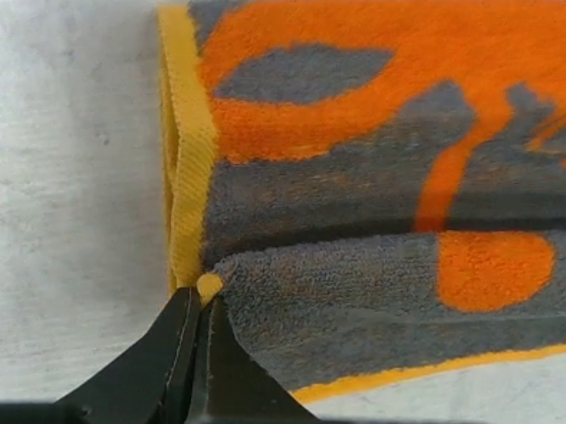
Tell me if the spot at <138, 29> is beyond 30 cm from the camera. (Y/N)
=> N
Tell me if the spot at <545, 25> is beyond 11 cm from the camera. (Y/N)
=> Y
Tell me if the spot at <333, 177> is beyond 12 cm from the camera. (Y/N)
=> Y
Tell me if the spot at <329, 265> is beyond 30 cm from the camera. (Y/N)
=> N
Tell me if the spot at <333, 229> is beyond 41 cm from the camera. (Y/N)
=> N
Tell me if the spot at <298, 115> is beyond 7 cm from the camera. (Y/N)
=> Y
